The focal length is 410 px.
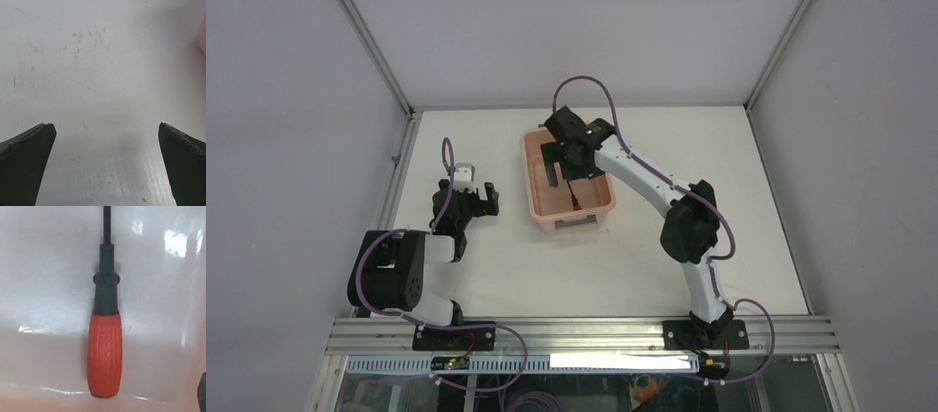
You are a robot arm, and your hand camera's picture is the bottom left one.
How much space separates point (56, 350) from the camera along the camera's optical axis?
0.886 ft

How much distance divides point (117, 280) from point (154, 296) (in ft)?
0.087

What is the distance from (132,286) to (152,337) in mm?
37

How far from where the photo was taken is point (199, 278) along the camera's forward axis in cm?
25.1

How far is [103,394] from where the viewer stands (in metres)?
0.270

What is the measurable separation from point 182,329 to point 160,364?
0.028 meters

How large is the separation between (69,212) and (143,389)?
12.7cm

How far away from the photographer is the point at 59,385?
0.279 meters

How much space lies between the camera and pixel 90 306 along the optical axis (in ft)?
0.850

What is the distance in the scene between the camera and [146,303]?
25.8 cm

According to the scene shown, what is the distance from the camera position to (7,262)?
0.249 metres

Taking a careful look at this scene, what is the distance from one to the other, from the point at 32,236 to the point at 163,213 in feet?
0.254

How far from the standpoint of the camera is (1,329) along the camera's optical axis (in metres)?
0.265

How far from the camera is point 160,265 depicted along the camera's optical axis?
25.0cm

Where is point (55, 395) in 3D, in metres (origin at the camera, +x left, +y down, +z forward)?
(0.033, 0.060, 0.279)

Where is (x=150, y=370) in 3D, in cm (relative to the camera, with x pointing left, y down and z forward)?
(-3.1, 4.2, 27.5)

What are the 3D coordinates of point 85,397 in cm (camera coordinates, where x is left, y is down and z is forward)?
(1.2, 6.1, 28.0)
